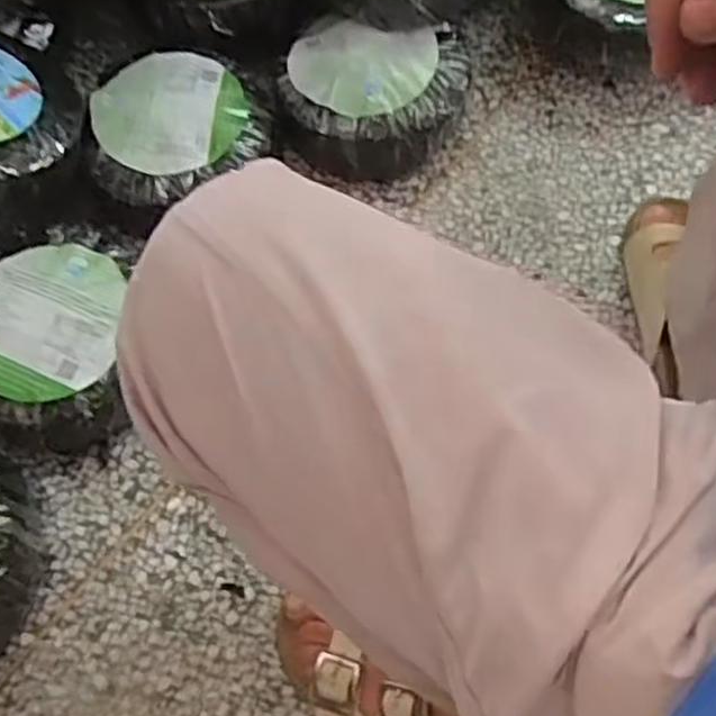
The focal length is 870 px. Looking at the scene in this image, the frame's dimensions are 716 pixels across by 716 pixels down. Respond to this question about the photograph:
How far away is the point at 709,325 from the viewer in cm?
68.1

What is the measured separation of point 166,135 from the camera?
0.818m

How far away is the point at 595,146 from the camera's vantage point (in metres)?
0.894

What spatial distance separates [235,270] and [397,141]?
0.541 m

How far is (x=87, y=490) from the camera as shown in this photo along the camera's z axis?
0.778 metres

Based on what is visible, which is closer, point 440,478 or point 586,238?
point 440,478

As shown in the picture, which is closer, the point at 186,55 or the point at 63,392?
the point at 63,392

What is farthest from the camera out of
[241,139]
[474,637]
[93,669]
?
[241,139]

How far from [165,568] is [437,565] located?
480mm

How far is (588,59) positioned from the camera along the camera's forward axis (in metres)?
0.878

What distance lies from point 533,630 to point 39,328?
55.9cm

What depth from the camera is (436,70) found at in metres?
0.851

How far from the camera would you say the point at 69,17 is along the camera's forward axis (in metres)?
0.969

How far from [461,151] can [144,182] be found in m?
0.325

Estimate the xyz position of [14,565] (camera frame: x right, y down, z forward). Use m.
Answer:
(-0.272, 0.164, 0.686)

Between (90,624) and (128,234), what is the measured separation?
1.257 feet

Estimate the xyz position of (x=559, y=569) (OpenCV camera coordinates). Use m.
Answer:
(0.071, 0.075, 0.311)

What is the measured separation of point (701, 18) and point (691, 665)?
21.8cm

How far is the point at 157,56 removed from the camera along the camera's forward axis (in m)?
0.860

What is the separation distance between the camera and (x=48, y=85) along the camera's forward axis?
813 millimetres

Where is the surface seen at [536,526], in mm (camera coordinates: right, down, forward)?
(64, 61, 315)

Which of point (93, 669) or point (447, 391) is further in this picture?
point (93, 669)

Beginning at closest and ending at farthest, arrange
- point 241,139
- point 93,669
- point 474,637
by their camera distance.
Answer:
point 474,637 < point 93,669 < point 241,139
